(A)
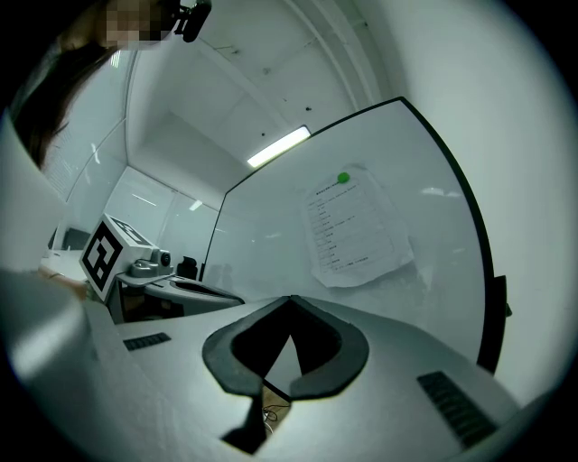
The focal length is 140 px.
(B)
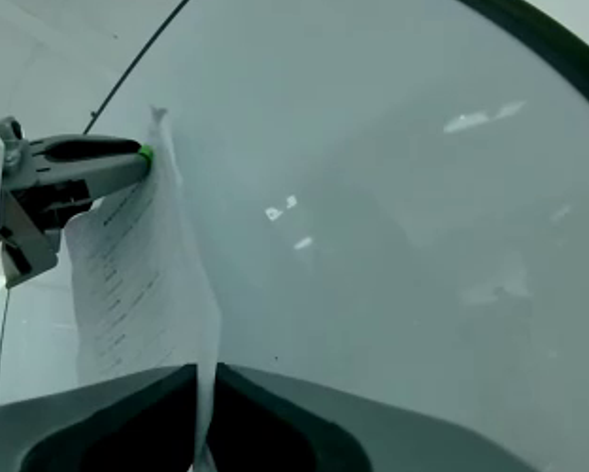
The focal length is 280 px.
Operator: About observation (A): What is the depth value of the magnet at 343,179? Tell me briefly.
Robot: 335 millimetres or so.
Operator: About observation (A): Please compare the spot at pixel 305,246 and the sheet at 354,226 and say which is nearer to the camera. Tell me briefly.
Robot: The sheet at 354,226, by the look of it.
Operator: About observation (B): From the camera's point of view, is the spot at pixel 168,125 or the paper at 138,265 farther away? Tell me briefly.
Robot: The spot at pixel 168,125 is farther.
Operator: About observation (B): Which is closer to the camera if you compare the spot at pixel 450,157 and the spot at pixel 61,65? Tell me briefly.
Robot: The spot at pixel 450,157 sits closer.
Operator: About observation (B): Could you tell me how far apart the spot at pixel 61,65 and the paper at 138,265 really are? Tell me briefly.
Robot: Estimated: 2722 millimetres.
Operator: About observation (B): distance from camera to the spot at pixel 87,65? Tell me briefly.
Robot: Roughly 1744 millimetres from the viewpoint.
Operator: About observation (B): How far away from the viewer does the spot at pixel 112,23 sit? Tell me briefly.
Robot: Its depth is about 1579 millimetres.
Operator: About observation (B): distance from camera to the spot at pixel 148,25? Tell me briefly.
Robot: I'd estimate 1724 millimetres.
